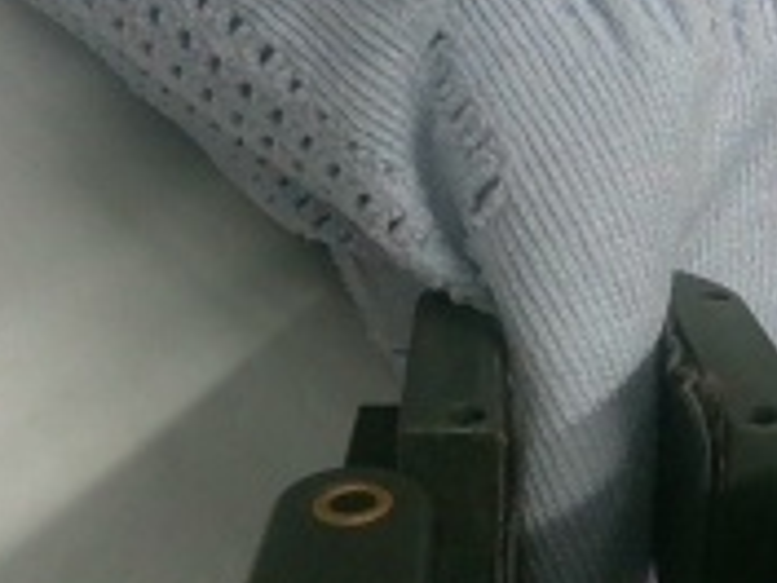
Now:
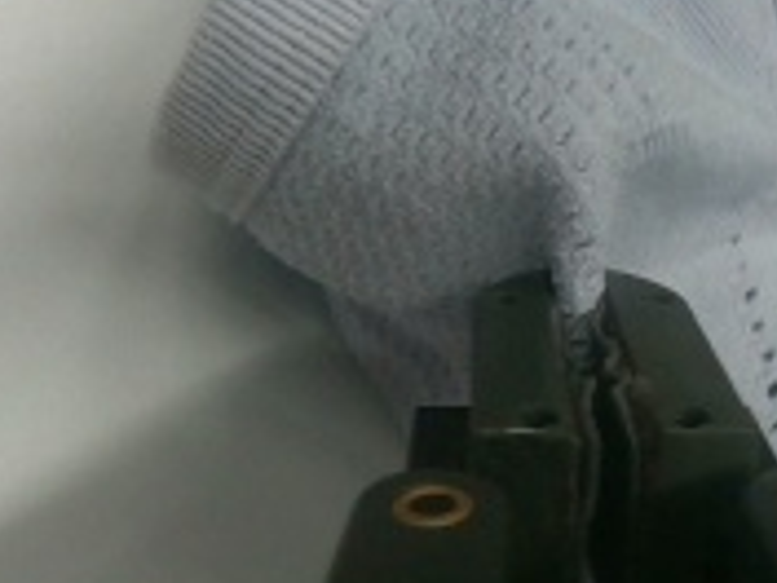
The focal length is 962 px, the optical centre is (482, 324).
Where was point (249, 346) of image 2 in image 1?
moved
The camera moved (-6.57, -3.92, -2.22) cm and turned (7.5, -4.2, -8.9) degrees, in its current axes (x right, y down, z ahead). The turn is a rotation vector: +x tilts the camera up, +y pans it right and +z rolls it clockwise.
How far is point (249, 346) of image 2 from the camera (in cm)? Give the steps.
In image 1: it moved, so can't triangulate
Depth by eye ~ 13.8 cm
